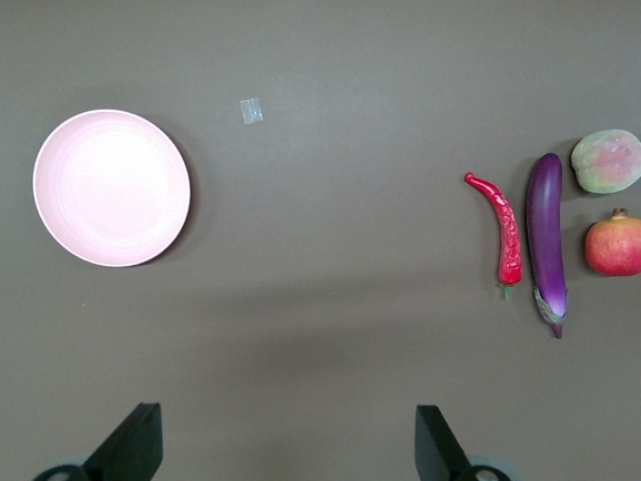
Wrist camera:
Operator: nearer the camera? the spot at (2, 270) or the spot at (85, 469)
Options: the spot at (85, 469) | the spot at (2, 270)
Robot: the spot at (85, 469)
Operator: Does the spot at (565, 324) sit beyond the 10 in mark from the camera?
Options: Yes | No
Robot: Yes
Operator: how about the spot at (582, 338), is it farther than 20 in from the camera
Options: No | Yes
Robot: Yes
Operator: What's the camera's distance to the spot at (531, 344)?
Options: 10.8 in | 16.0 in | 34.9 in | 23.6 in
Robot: 23.6 in
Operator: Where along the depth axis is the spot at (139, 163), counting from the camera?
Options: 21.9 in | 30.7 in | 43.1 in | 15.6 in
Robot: 21.9 in
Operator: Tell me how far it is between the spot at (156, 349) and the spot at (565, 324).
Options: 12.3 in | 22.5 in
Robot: 22.5 in
